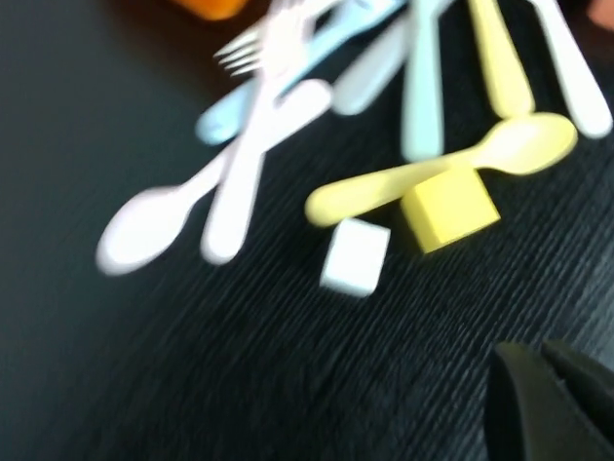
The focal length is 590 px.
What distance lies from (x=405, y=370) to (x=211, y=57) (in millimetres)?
223

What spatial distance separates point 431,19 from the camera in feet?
1.190

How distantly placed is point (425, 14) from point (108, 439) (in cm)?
30.8

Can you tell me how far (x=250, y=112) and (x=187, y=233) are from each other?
0.274 ft

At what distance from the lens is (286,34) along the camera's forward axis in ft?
1.217

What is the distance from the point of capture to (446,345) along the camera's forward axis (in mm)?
325

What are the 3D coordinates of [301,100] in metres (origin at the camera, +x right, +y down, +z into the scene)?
(-0.003, -0.079, 0.359)

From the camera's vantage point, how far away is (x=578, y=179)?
0.338 m

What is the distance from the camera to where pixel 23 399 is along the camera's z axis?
331 millimetres

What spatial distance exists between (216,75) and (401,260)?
0.162 meters

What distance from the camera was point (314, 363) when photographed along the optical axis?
1.069ft

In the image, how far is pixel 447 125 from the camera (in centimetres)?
35.1

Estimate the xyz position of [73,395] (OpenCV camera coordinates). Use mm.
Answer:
(-131, 93, 332)

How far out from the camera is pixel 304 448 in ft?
1.043

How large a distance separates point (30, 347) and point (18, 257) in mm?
53

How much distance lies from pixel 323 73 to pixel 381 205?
9.2 centimetres

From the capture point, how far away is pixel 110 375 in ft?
1.093

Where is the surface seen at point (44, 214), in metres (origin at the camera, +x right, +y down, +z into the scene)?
(-0.156, -0.009, 0.352)
